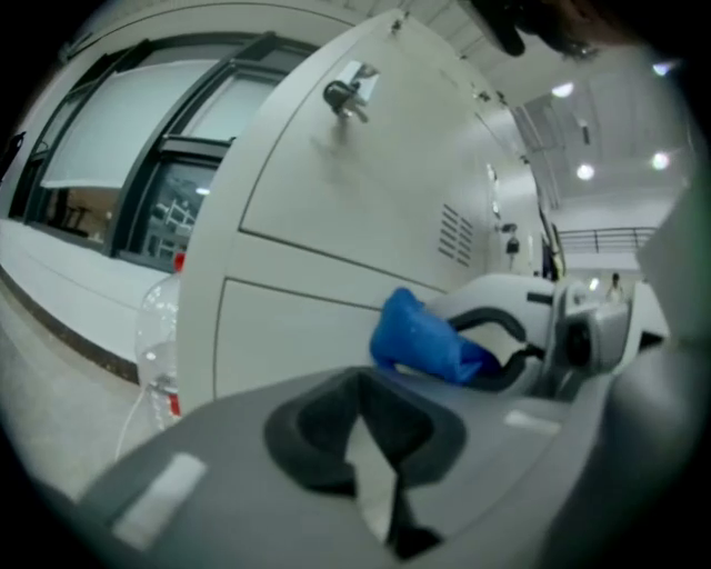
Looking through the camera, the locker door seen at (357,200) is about 5.0 in away.
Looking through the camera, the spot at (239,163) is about 3.5 in away.
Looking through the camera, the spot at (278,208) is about 4.0 in away.
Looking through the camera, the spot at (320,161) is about 4.4 in away.
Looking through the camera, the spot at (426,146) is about 6.3 in away.
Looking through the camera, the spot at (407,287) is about 5.9 in away.
